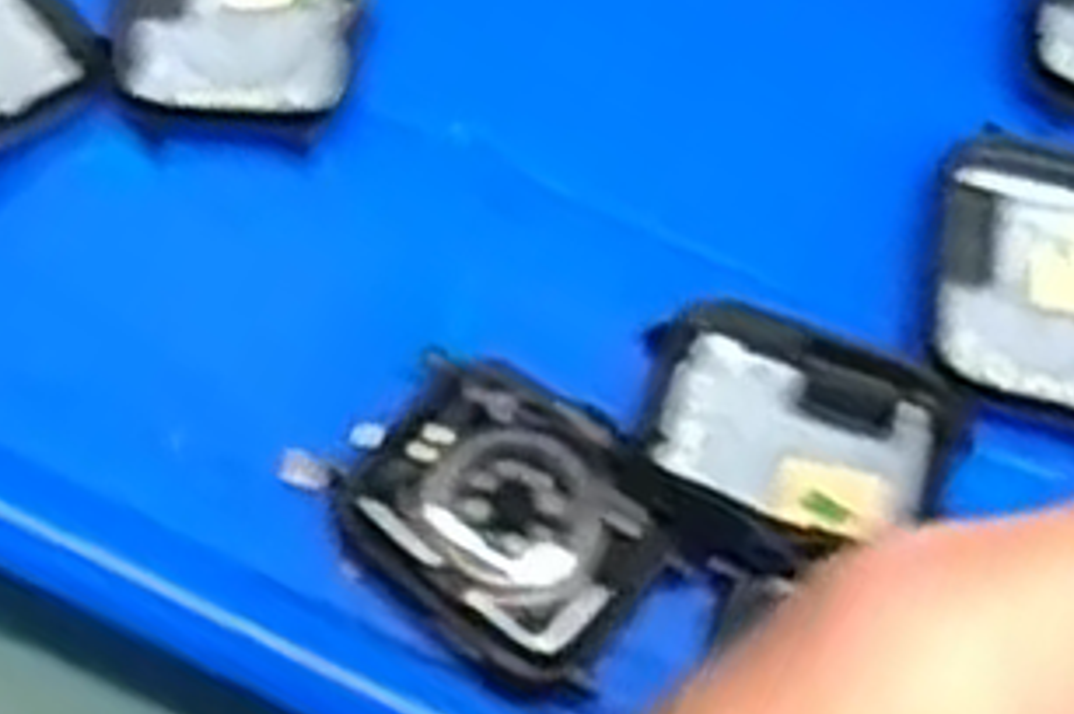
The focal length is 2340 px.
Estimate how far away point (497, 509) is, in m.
0.328
